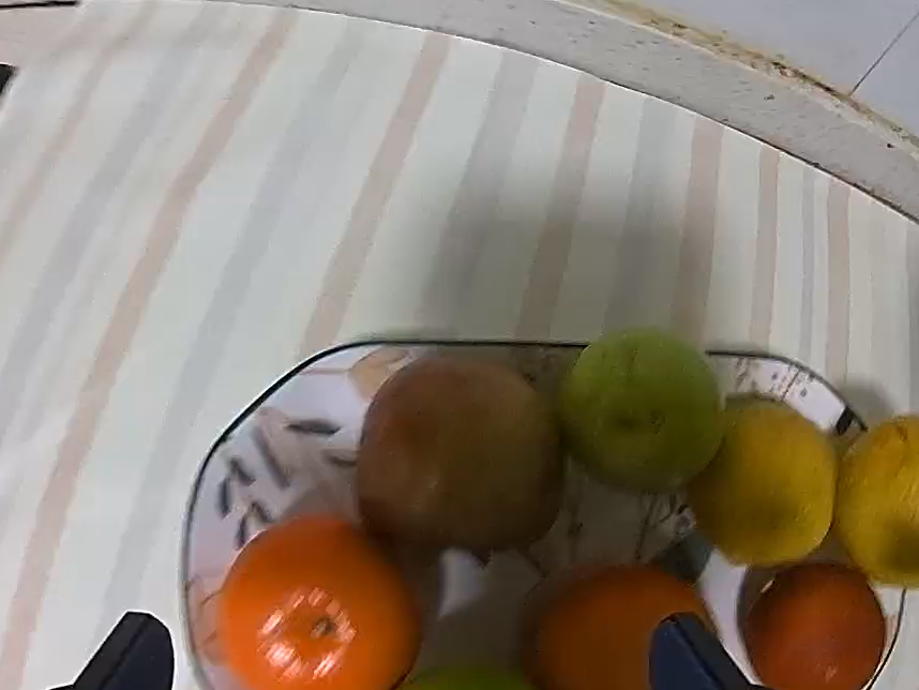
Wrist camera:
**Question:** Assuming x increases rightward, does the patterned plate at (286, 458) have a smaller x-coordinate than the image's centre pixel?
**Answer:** Yes

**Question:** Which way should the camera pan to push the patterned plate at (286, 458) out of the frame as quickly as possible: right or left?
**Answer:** Right

